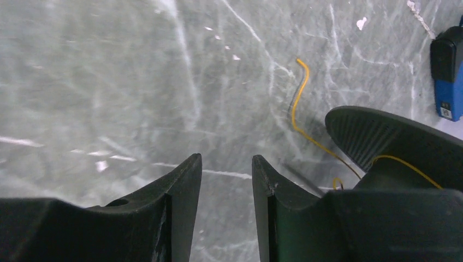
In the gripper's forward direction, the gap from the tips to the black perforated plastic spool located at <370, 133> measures 4.1 cm.
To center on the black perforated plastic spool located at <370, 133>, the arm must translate right.
